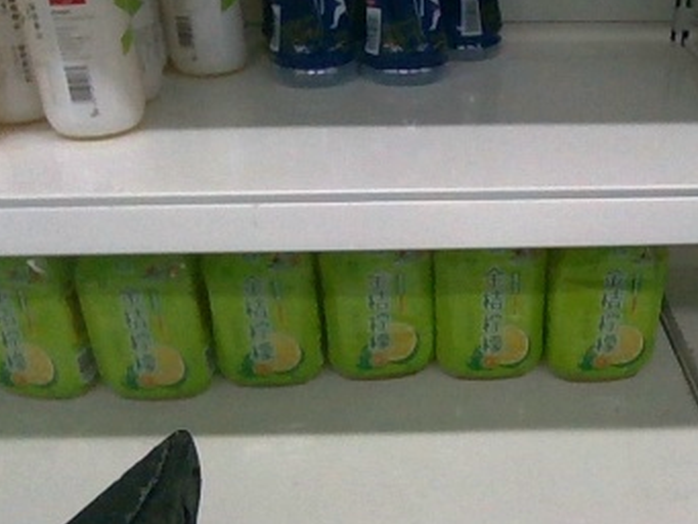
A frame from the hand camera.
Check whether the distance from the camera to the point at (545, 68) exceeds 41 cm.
Yes.
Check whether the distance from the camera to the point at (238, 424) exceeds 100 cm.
No.
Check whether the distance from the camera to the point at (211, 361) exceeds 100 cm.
No.
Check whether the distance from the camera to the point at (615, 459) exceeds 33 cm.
Yes.
